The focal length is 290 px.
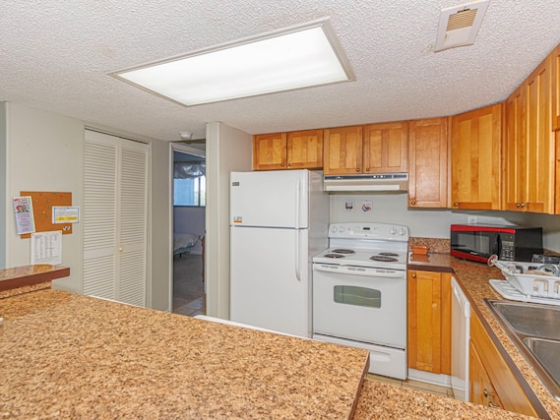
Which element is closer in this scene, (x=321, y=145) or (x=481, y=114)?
(x=481, y=114)

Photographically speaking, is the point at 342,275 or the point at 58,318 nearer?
the point at 58,318

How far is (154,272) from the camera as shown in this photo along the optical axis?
3.36m

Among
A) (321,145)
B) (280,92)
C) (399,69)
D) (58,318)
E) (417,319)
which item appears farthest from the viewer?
(321,145)

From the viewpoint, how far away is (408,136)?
2.52m

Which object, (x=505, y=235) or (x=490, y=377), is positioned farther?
(x=505, y=235)

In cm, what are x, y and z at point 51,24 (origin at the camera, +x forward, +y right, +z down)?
(120, -91, -74)

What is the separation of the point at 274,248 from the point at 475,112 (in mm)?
1920

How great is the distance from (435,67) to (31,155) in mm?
2820

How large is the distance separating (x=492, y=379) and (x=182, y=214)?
23.9ft

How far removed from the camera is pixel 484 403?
121 cm

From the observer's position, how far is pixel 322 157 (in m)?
2.84

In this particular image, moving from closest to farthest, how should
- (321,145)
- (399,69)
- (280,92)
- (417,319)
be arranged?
(399,69) → (280,92) → (417,319) → (321,145)

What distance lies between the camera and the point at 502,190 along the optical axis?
6.58 ft

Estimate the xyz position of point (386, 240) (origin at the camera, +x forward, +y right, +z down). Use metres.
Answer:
(2.94, 1.09, 0.31)

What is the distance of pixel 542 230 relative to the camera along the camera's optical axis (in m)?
2.19

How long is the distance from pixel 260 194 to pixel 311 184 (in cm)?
46

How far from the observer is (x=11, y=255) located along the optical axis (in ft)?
7.06

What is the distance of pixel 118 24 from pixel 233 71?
0.59 m

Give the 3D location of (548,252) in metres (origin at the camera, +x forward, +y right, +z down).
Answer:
(2.07, 1.98, 0.31)

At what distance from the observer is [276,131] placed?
115 inches

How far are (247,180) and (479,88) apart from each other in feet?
6.03

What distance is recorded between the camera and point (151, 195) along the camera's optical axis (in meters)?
3.31
